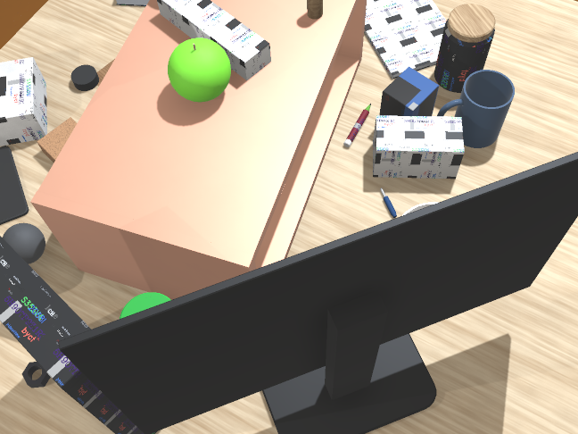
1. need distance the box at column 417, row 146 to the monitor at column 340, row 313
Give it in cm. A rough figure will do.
42
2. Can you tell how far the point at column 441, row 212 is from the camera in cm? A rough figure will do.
61
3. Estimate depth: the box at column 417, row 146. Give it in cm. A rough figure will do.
104
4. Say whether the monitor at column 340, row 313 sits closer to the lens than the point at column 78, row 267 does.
yes
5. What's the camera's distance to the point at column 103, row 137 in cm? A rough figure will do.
91
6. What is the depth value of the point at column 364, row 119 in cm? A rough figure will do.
115
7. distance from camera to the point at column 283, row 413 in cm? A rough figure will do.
92
